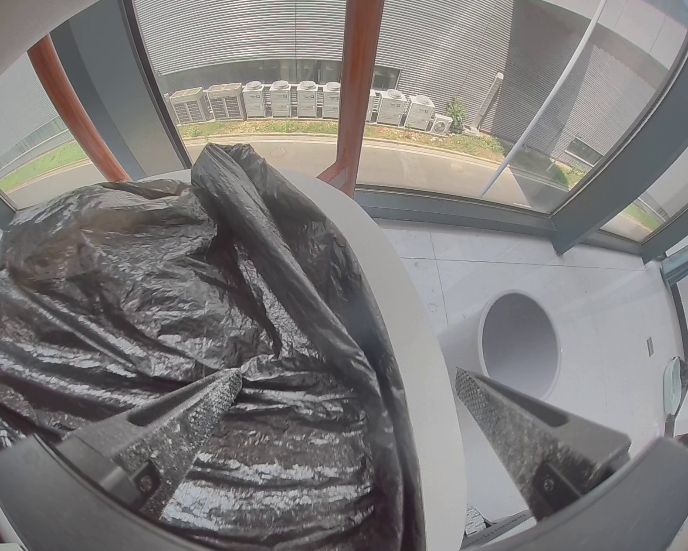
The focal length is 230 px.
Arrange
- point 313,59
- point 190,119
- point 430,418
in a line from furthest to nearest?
point 190,119 > point 313,59 > point 430,418

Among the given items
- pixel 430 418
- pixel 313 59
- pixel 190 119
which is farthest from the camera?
pixel 190 119

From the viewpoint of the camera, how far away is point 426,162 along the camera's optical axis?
597mm

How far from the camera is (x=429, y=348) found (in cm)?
13.8

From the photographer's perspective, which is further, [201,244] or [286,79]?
[286,79]

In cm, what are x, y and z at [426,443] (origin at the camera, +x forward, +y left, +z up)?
(10.7, -4.6, -9.4)

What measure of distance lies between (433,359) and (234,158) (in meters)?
0.181

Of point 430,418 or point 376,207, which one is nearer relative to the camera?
point 430,418

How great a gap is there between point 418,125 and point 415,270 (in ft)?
1.301

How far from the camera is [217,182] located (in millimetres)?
117

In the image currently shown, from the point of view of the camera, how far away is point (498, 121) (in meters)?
0.447

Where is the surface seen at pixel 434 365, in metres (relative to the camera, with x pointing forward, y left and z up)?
(0.133, -0.057, -0.057)

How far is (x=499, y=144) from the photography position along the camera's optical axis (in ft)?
1.676

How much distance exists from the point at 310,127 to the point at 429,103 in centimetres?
29.7

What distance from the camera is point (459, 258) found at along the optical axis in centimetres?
68.5

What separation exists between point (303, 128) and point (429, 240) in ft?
1.635

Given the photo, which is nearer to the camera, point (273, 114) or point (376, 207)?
point (273, 114)

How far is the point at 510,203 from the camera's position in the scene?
2.422 ft

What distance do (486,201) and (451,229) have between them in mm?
195

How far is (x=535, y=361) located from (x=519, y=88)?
2.068ft

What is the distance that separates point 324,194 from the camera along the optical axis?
0.590 feet

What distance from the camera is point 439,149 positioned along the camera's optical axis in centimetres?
55.2

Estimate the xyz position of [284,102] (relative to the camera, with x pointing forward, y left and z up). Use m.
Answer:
(0.431, 0.137, 0.399)
